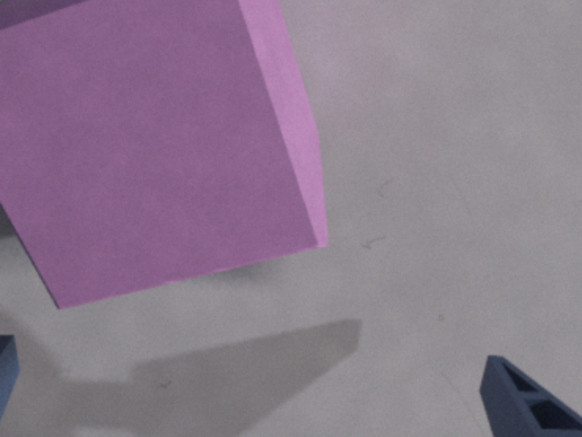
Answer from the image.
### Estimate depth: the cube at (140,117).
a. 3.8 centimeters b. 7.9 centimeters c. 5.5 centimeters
b

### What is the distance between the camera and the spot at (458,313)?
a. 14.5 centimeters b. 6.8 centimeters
a

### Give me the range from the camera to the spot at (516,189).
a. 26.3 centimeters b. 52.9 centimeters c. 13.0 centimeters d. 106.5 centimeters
c

